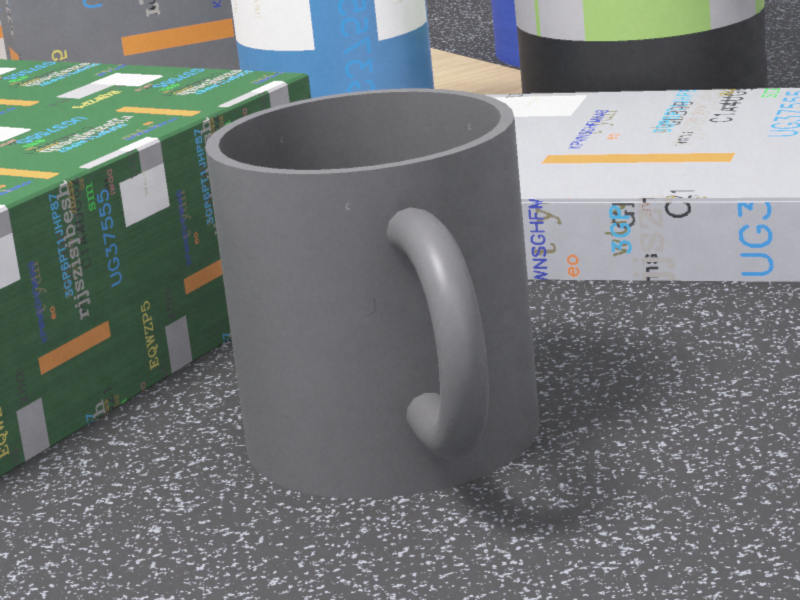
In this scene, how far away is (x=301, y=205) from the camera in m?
0.42

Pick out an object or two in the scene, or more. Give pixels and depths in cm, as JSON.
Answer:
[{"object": "mug", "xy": [363, 295], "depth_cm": 42.0}]

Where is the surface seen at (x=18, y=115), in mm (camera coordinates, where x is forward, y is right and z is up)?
(544, -106, 51)

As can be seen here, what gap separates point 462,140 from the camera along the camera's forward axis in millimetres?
468

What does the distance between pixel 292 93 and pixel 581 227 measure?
0.295 ft

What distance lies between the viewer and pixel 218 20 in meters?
0.72

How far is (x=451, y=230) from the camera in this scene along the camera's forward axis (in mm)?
421

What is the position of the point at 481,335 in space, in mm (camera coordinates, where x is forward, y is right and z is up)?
(391, 16, -7)

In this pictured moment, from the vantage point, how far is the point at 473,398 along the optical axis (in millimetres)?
392

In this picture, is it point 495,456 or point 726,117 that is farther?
point 726,117

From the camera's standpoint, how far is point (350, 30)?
2.086 feet

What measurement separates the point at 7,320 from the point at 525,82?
0.929ft

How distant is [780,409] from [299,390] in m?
0.12

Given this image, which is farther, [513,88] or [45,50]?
[513,88]

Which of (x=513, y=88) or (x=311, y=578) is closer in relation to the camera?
(x=311, y=578)

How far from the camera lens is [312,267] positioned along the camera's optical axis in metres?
0.42

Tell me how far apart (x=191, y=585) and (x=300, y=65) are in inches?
10.67

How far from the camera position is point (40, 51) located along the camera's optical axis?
70.0 centimetres
